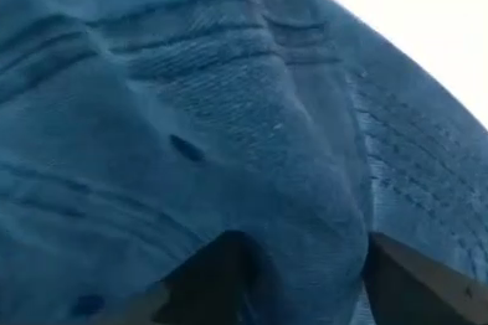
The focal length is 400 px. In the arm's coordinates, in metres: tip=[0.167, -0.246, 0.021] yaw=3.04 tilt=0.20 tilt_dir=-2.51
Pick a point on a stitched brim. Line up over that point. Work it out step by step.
Stitched brim: at (451, 190)
Going straight down, the gripper lands at: (305, 251)
Error right in the image ≈ 0.042 m
Error up in the image ≈ 0.015 m
Image right, in the arm's axes = (cos(yaw), sin(yaw)) = (cos(3.04), sin(3.04)) = (-0.995, 0.101)
Image up, in the arm's axes = (-sin(yaw), cos(yaw)) = (-0.101, -0.995)
Move = error right × image right + error up × image up = 0.042 × (-0.995, 0.101) + 0.015 × (-0.101, -0.995) = (-0.043, -0.011) m
Goal = tip + move = (0.167, -0.246) + (-0.043, -0.011) = (0.124, -0.257) m
Length of the move = √((-0.043)² + (-0.011)²) = 0.044 m
Lined up to begin with (within 0.02 m)? 0.044 ≥ 0.02, so no
